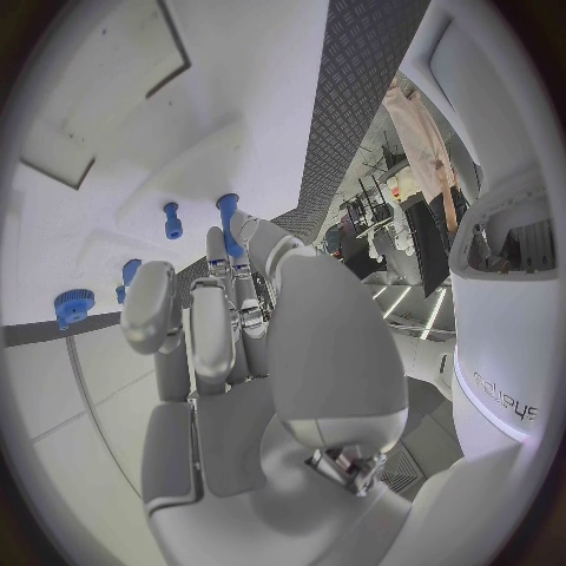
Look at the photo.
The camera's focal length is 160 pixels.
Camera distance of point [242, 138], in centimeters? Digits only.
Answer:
8.9
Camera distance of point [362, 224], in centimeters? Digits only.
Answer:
209.9
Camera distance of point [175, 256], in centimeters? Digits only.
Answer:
17.8
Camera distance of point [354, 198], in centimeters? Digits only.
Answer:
210.4
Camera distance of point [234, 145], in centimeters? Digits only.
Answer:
9.0
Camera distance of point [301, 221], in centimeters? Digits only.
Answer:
32.1
